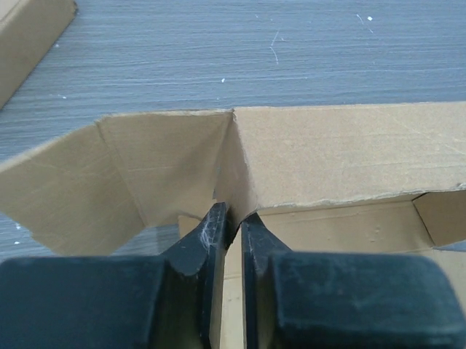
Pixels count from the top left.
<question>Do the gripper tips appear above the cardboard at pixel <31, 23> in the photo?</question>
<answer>no</answer>
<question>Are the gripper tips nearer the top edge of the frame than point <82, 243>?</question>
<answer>yes</answer>
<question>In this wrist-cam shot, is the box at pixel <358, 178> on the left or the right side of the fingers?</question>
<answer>right</answer>
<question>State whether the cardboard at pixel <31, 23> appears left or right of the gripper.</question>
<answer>left</answer>
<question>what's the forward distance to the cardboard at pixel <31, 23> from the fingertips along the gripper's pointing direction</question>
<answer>226 mm</answer>
